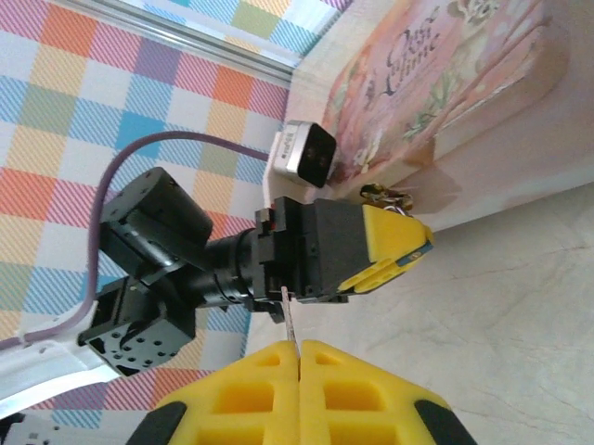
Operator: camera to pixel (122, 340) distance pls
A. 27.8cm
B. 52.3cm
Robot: A
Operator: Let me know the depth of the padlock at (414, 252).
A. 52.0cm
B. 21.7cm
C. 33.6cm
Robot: B
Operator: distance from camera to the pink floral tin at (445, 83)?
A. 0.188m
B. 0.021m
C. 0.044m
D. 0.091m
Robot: A
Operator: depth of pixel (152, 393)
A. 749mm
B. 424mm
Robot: A
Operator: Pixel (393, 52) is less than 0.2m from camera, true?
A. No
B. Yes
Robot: A
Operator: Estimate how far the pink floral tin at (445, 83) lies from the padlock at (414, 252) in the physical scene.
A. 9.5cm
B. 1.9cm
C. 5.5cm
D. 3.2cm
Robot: A
